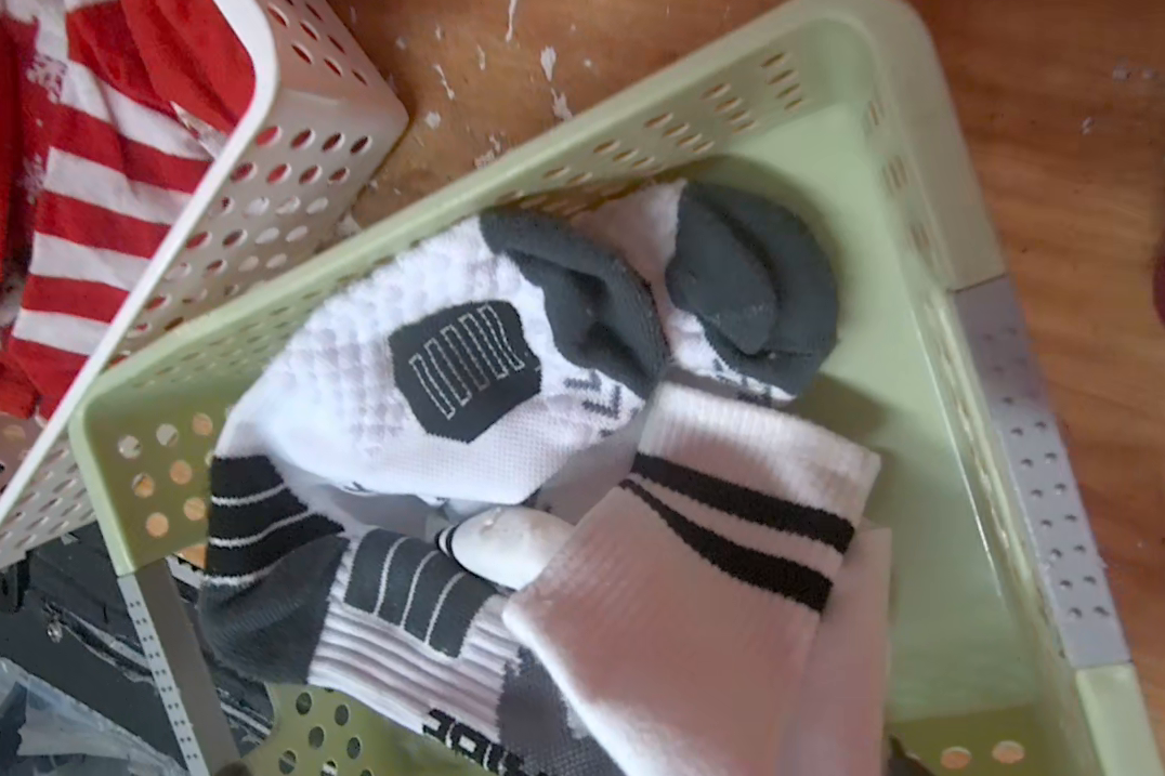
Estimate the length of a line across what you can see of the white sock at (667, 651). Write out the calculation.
True span ≈ 7.9 cm
Endpoints: (506, 607), (801, 689)
Span in pixels = √((801 − 506)² + (689 − 607)²) = 306 px
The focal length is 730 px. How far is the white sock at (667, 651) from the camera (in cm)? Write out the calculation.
Depth = focal length × true span / span in pixels = 730 × 7.9 / 306 = 18.8 cm
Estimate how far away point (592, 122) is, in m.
0.173
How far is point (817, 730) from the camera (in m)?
0.179
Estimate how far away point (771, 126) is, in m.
0.225
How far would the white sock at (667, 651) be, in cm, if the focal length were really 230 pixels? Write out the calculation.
Depth = focal length × true span / span in pixels = 230 × 7.9 / 306 = 5.9 cm
